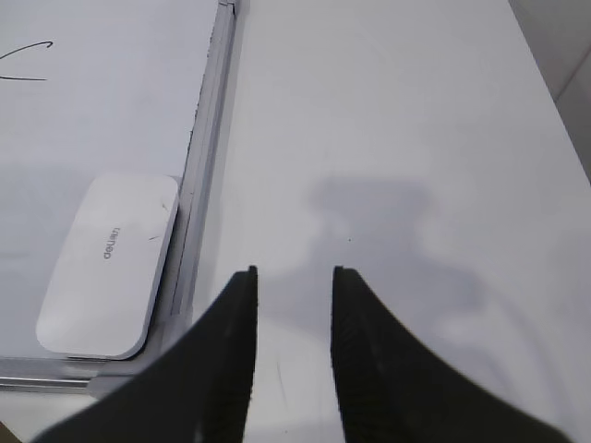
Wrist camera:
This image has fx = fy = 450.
### What's the depth to the eraser at x=108, y=265, in inches? Tell me briefly.
Its depth is about 11 inches.

### please estimate depth for the point at x=271, y=246
[inches] Tell me briefly.
Maybe 14 inches.

### Camera distance of the point at x=131, y=389, in inches? Tell me briefly.
It's about 3 inches away.

### what depth is the point at x=578, y=333 at
[inches] Tell me briefly.
13 inches or so.

### depth from camera for the point at x=203, y=364
[inches] Tell me briefly.
3 inches, roughly.

### In this picture, how far from the camera is the point at x=382, y=385, in inches? Tell me briefly.
Close to 3 inches.

### Please determine whether the point at x=265, y=45 is closer to the camera than the point at x=538, y=283.
No.

### Can you measure the eraser at x=108, y=265 to the point at x=578, y=333, in inches? Tell me briefly.
Straight line: 13 inches.

